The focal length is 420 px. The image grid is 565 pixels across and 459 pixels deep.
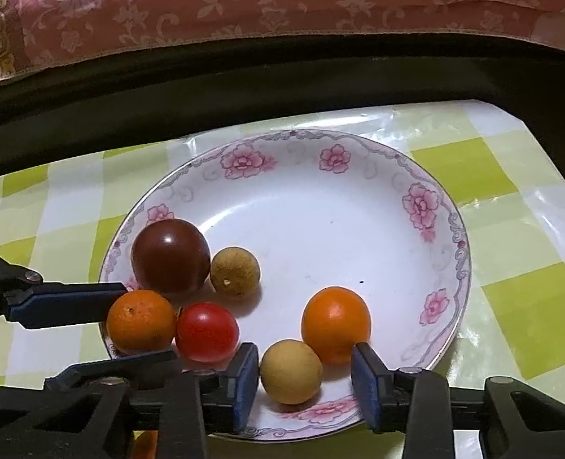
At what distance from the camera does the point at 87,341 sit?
213mm

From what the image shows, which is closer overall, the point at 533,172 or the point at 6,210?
the point at 533,172

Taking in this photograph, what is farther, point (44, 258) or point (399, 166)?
point (44, 258)

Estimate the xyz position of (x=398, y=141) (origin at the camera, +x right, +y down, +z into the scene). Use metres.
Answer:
(0.078, -0.061, 0.272)

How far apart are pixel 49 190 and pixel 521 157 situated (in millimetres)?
355

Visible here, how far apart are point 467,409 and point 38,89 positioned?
1.257ft

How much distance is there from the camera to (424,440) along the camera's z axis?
0.06 m

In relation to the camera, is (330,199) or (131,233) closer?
(131,233)

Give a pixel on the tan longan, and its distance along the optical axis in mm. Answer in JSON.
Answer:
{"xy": [290, 370], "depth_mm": 148}

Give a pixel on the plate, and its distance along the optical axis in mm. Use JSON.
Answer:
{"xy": [442, 216], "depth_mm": 195}

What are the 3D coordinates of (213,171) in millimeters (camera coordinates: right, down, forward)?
(-43, -36, 252)

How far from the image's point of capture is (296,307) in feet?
0.67

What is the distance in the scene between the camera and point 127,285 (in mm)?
205

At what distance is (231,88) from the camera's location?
298mm

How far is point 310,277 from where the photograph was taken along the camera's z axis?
213 mm

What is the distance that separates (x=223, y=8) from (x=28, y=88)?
0.631 feet

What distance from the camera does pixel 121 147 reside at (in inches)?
12.86

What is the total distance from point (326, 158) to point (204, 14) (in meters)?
0.14

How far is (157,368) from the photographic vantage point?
14.3 cm
